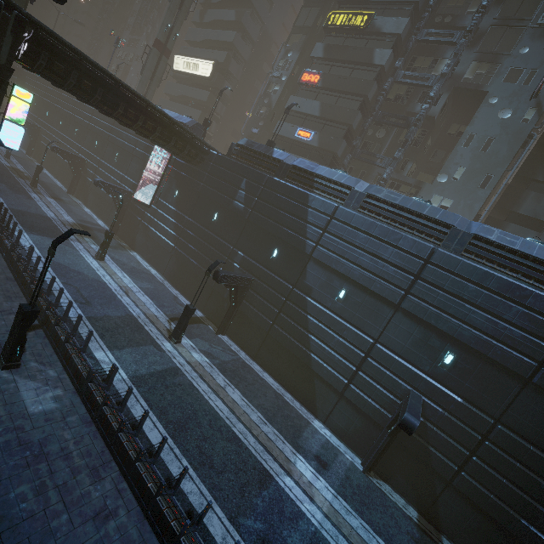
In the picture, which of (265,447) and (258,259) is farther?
(258,259)

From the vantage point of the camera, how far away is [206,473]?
32.6 feet

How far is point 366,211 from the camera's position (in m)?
16.6

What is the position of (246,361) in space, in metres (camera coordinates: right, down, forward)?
(-1.76, 6.08, 18.45)

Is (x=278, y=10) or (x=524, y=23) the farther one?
(x=278, y=10)

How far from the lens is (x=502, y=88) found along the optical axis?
23797 mm

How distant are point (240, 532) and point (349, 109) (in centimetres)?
3239

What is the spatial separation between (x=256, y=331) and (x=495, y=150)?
25623 millimetres

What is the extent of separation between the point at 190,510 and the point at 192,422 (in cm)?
343

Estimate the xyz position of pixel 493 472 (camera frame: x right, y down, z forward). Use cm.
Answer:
(988, 893, 1213)

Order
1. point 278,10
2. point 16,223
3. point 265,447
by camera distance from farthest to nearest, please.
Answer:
point 278,10 → point 16,223 → point 265,447

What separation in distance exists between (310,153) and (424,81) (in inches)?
504

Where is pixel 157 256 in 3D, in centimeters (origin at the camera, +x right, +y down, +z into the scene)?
(-1076, -148, 2561)

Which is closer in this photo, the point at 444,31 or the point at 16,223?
the point at 16,223

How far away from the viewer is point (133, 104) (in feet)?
57.0

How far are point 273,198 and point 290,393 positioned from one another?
1331 centimetres

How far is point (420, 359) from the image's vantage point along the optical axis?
46.3 feet

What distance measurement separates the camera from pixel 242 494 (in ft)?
32.5

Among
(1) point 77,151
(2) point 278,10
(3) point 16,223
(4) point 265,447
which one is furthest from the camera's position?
(2) point 278,10

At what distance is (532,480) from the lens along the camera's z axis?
11.5 metres

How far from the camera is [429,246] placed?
1427 centimetres

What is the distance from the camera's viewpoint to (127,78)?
193 feet

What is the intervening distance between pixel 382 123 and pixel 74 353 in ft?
101
